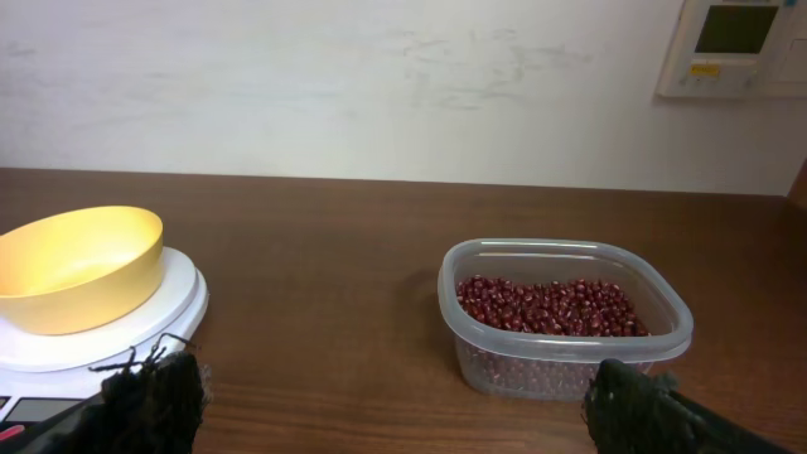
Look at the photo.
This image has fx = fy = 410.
sideways + vertical offset from gripper axis to the white scale at [48, 380]
The move is 23.2 cm left and 13.2 cm down.

I need the distance from the fingertips to the pale yellow bowl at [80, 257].
That's about 36.8 cm.

Give the along-axis distance from the fingertip plane to the white scale at [48, 380].
About 12.7 cm, forward only.

